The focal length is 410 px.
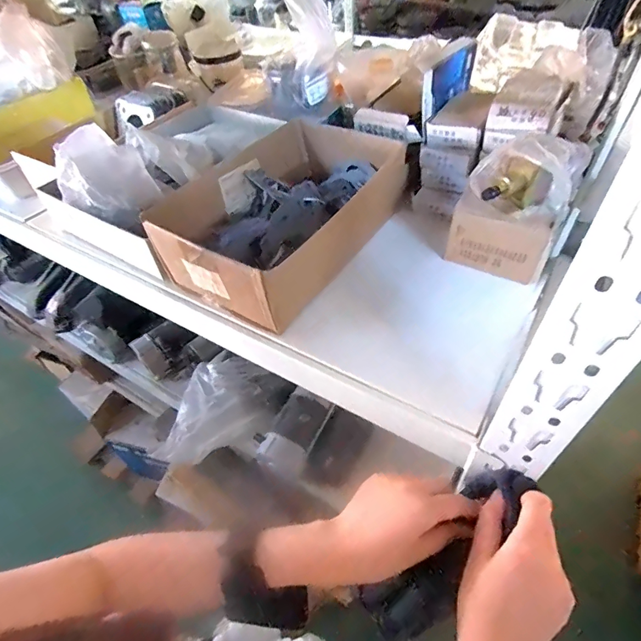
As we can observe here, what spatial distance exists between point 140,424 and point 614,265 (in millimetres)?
1254

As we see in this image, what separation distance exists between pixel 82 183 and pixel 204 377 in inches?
14.98

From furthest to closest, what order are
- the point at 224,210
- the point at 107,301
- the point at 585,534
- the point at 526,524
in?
the point at 585,534
the point at 107,301
the point at 224,210
the point at 526,524

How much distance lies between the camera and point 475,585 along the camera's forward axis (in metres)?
0.308

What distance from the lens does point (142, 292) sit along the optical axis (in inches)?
22.49

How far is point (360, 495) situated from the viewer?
363 mm

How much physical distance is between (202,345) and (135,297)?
0.803 feet

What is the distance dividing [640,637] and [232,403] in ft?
4.999

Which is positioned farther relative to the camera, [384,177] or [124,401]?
[124,401]

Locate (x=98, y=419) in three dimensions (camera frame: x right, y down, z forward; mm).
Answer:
(-643, 287, 1194)

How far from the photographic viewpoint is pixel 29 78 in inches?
28.42

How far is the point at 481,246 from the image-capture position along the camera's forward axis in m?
0.480

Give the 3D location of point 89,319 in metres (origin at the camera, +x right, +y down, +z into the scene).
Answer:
(-0.470, -0.002, 0.837)

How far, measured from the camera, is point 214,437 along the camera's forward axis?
75.4 cm

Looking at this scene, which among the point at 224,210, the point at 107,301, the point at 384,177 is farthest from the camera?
the point at 107,301

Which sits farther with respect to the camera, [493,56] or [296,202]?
[493,56]

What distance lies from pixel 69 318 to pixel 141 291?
0.506 metres

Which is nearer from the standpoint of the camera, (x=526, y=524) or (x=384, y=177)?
(x=526, y=524)

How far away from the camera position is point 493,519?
1.102 ft

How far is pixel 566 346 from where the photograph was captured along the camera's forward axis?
0.235 meters

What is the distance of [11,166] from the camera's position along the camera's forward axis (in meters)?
0.656

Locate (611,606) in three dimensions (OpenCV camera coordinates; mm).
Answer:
(985, 968, 1397)

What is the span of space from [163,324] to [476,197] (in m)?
0.647
